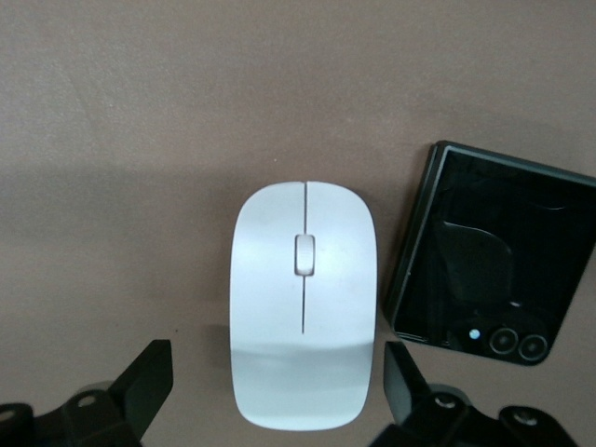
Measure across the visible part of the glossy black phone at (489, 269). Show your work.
True size ~ 8.2 cm
Opposite edges: (467, 352), (520, 159)
Size in the image = sqrt((520 - 467)**2 + (352 - 159)**2) = 200 px
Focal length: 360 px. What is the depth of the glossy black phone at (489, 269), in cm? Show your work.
Distance from the camera = focal length * true size / size in the image = 360 * 8.2 / 200 = 14.8 cm
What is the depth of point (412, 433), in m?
0.09
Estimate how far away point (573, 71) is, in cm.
14.5
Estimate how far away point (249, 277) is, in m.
0.14
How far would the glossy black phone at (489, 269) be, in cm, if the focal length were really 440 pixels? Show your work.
Distance from the camera = focal length * true size / size in the image = 440 * 8.2 / 200 = 18.0 cm
